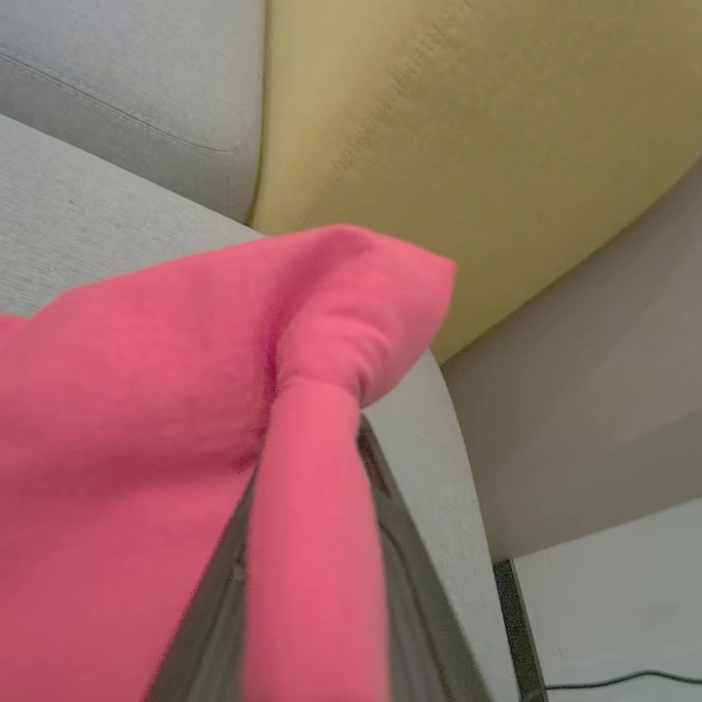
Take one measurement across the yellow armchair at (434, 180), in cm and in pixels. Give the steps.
Real span ≈ 38.8 cm
Endpoints: (260, 180), (676, 180)
Span in pixels = 676 - 260 = 416 px
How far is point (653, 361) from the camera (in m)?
0.444
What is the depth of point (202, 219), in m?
0.355
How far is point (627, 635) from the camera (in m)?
0.561
